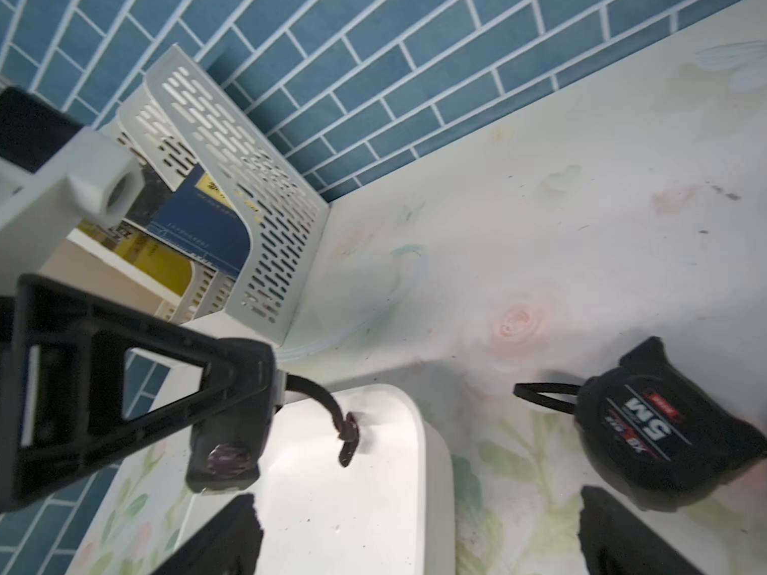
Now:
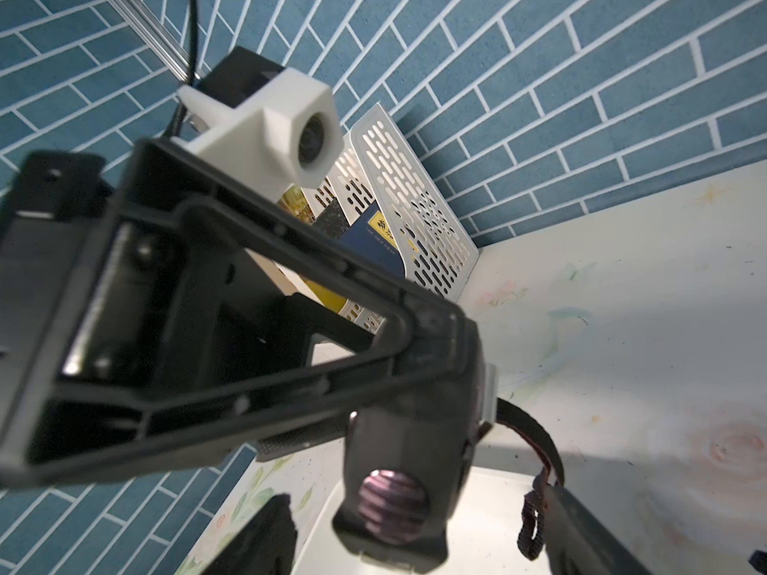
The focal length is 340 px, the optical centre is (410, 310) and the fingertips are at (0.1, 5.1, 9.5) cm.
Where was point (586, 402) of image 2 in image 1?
[423, 320]
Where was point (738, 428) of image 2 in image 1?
[515, 310]
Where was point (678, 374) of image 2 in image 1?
[481, 281]
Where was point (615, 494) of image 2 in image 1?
[444, 382]
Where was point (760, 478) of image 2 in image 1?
[527, 339]
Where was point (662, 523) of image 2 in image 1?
[474, 391]
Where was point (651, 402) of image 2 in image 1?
[465, 307]
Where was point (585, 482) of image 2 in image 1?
[423, 380]
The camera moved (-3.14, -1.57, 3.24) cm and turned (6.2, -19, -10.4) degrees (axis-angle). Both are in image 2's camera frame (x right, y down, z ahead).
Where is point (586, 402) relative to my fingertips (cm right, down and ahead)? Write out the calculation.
Match in image 1: (423, 320)
Lens distortion: small
Without the rotation = (423, 320) rotated by (-6.2, 19, 10.4) degrees = (536, 372)
Shift in x = 536 - 586 = -50 px
Pixels from centre = 536 - 410 = 126 px
Depth = (focal length × move right - pixels from centre × move ahead) / shift = (340 × (-3.14) - 126 × 3.24) / (-50) = (-1067.6 - 408.24) / (-50) = -1475.84 / (-50) = 29.5 cm
Right of the camera ≈ 15.2 cm
Down from the camera ≈ 7.4 cm
From the fingertips = (right, down, depth) - fingertips = (15.2, 7.4, 29.5) - (0.1, 5.1, 9.5) = (15.1, 2.3, 20.0) cm
Between the fingers? no
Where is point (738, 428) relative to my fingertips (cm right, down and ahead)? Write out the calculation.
Match in image 1: (515, 310)
Lens distortion: small
Without the rotation = (515, 310) rotated by (-6.2, 19, 10.4) degrees = (654, 385)
Shift in x = 654 - 738 = -84 px
Pixels from centre = 654 - 410 = 244 px
Depth = (focal length × move right - pixels from centre × move ahead) / shift = (340 × (-3.14) - 244 × 3.24) / (-84) = (-1067.6 - 790.56) / (-84) = -1858.16 / (-84) = 22.1 cm
Right of the camera ≈ 21.4 cm
Down from the camera ≈ 7.1 cm
From the fingertips = (right, down, depth) - fingertips = (21.4, 7.1, 22.1) - (0.1, 5.1, 9.5) = (21.3, 2.0, 12.6) cm
Between the fingers? no
